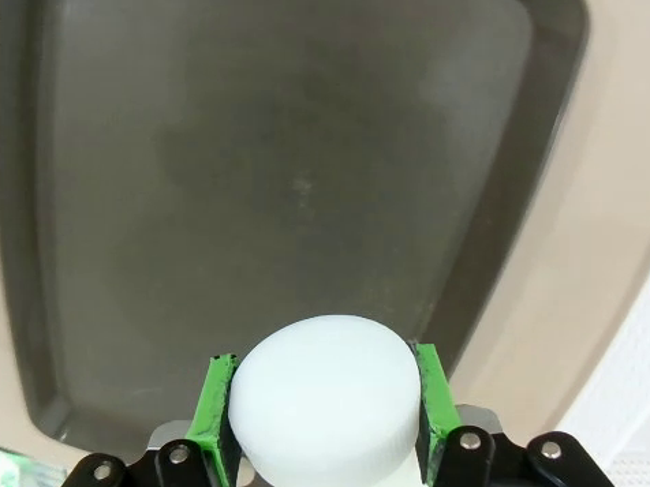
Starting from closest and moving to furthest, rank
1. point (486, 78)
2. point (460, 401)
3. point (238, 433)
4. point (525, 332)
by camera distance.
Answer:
point (238, 433) < point (486, 78) < point (525, 332) < point (460, 401)

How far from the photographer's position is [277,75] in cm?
23.5

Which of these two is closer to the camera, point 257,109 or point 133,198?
point 257,109

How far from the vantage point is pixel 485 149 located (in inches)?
9.88

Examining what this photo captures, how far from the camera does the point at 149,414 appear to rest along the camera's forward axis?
1.141 feet

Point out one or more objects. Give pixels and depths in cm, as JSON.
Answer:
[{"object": "tray", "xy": [265, 134], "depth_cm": 24.9}]

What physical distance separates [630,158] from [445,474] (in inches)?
9.76

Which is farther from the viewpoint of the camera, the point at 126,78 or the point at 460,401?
the point at 460,401

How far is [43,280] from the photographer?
0.950 ft

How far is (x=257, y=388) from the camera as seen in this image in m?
0.121

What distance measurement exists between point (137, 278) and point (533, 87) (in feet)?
0.824

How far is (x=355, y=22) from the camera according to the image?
22.3 cm

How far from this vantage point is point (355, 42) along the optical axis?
8.94 inches

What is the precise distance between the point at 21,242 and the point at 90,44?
12.7cm

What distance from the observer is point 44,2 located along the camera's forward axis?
0.686 ft

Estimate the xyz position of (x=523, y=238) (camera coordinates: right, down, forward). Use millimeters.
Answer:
(118, -4, 279)

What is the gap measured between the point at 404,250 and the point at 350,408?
174 mm

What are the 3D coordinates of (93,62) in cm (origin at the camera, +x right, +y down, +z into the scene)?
(-12.1, -9.7, 23.0)
